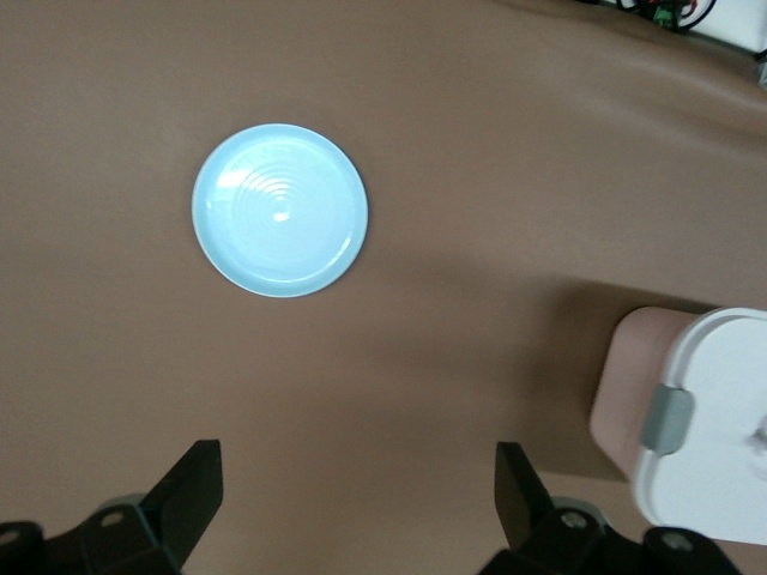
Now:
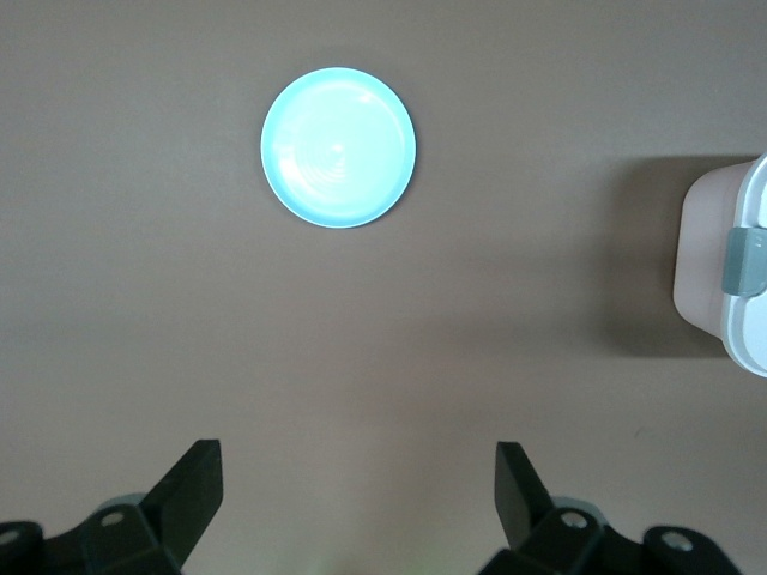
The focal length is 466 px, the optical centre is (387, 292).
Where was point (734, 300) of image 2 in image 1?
[649, 453]
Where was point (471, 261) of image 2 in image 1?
[401, 353]
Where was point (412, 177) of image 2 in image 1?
[357, 257]
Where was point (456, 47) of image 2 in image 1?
[425, 133]
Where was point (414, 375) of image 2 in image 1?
[319, 461]
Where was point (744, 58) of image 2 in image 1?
[685, 208]
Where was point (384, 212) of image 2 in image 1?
[319, 288]
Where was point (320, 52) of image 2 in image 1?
[282, 103]
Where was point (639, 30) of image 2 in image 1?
[601, 160]
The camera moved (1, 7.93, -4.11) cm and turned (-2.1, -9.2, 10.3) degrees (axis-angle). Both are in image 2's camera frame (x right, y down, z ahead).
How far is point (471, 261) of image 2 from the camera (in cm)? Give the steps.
Same point in image 1: (401, 353)
Lens distortion: small
Without the rotation = (401, 353) rotated by (2.1, 9.2, -10.3) degrees = (486, 326)
Disparity in y = 326 − 261 = 65 px
Pixels from centre = 326 − 292 = 34 px
Depth = (focal length × move down − pixels from centre × move ahead) / disparity = (466 × 7.93 − 34 × (-4.11)) / 65 = (3695.38 − (-139.74)) / 65 = 3835.12 / 65 = 59.0 cm
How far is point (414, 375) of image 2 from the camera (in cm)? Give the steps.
Same point in image 1: (319, 461)
Lens distortion: small
Without the rotation = (319, 461) rotated by (2.1, 9.2, -10.3) degrees = (423, 444)
Disparity in y = 444 − 375 = 69 px
Pixels from centre = 444 − 292 = 152 px
Depth = (focal length × move down − pixels from centre × move ahead) / disparity = (466 × 7.93 − 152 × (-4.11)) / 69 = (3695.38 − (-624.72)) / 69 = 4320.1 / 69 = 62.6 cm
